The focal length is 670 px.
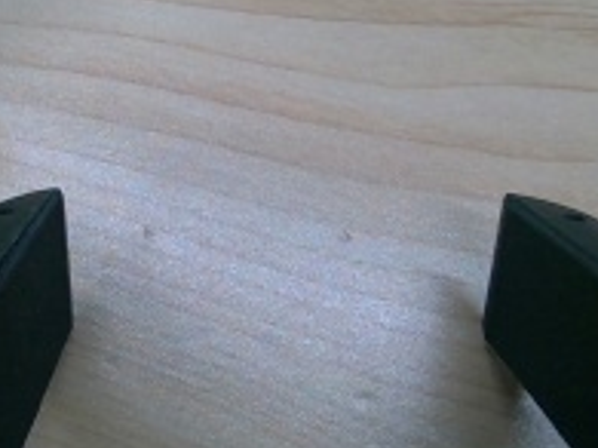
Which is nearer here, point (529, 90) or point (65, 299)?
point (65, 299)

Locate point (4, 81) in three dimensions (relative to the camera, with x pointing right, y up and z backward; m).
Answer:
(-0.059, 0.028, -0.127)

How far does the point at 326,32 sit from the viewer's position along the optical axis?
14.0 cm

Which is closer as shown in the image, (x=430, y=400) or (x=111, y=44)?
(x=430, y=400)

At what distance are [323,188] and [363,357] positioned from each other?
32mm

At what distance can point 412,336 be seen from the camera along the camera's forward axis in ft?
0.374

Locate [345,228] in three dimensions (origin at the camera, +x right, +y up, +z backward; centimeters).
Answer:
(0.8, -0.1, -12.1)

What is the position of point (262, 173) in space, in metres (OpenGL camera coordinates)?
(-0.007, 0.009, -0.124)

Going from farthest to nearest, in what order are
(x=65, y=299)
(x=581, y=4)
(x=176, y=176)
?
1. (x=581, y=4)
2. (x=176, y=176)
3. (x=65, y=299)

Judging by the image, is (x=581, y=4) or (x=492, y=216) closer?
(x=492, y=216)

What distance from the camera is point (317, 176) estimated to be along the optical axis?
0.125 meters

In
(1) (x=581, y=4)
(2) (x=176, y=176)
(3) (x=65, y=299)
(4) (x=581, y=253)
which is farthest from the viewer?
(1) (x=581, y=4)

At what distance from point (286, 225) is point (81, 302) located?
1.51 inches

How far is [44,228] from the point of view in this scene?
0.082 m

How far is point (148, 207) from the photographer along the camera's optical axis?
119mm

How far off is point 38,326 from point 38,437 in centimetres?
3.0

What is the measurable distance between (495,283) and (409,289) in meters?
0.019

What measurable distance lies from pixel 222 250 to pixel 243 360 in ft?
0.066

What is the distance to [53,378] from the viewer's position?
0.104 m

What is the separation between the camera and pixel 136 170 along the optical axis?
0.122m

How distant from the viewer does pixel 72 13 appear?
13.5 cm

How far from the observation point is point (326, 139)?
0.423 ft

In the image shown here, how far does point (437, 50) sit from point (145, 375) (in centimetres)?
8.8
